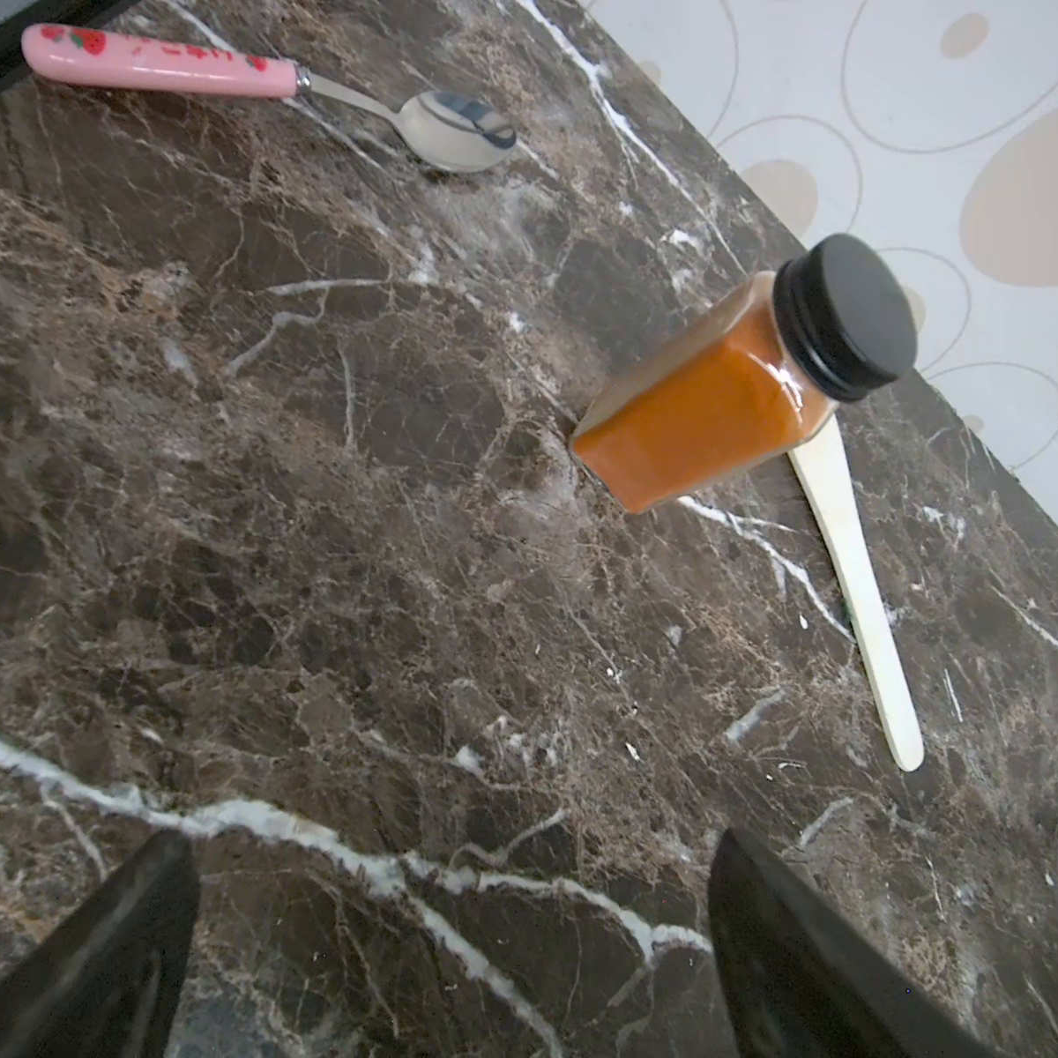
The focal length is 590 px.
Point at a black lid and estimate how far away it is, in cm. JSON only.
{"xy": [841, 306], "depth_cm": 15.6}
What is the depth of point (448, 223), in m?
0.25
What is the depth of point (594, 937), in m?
0.20
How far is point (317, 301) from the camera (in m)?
0.21
